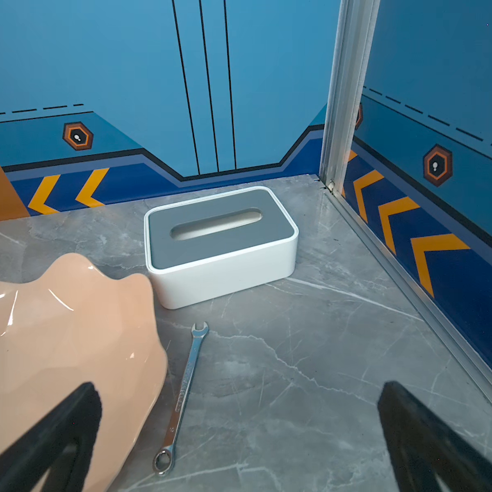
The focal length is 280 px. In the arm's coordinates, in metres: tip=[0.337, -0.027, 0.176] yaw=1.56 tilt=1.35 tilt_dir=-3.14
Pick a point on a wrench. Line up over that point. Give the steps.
Wrench: pixel (163, 458)
Spot straight below the gripper: below the picture
Gap right in the picture ≈ -0.070 m
Gap up in the picture ≈ 0.026 m
Picture right, in the arm's axes = (cos(yaw), sin(yaw)) = (cos(1.56), sin(1.56)) = (0.011, 1.000)
Picture up, in the arm's axes = (-sin(yaw), cos(yaw)) = (-1.000, 0.011)
Move = gap right × picture right + gap up × picture up = -0.070 × (0.011, 1.000) + 0.026 × (-1.000, 0.011) = (-0.027, -0.070) m
Target = tip + move = (0.337, -0.027) + (-0.027, -0.070) = (0.310, -0.097) m
Length of the move = √((-0.027)² + (-0.070)²) = 0.075 m
Lined up before moving (within 0.02 m)? 0.075 ≥ 0.02, so no
